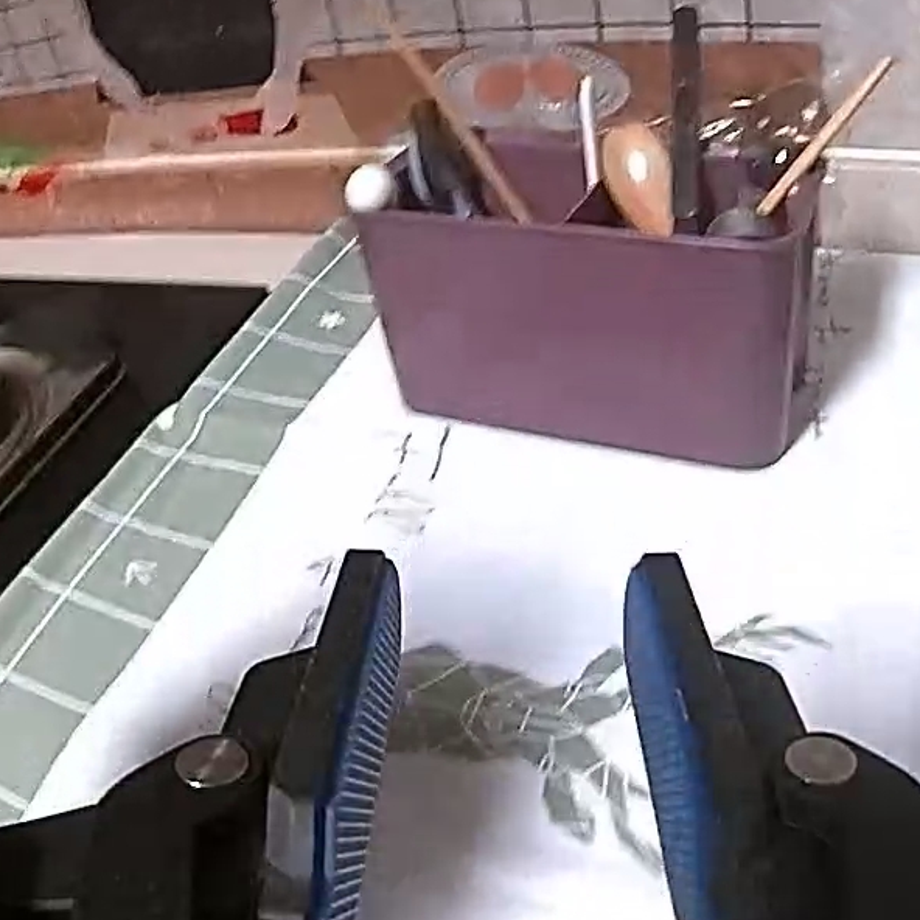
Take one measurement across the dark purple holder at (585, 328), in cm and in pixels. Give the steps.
Real span ≈ 18.3 cm
Opposite edges: (365, 258), (806, 328)
Span in pixels = √((806 - 365)² + (328 - 258)²) = 447 px
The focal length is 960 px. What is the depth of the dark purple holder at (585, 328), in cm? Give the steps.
Distance = focal length × real span / span in pixels = 960 × 18.3 / 447 = 39.3 cm
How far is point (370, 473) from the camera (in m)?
0.418
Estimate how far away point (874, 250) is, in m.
0.504
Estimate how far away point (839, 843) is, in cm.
6.6
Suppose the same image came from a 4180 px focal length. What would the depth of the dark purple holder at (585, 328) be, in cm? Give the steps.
Distance = focal length × real span / span in pixels = 4180 × 18.3 / 447 = 171.1 cm
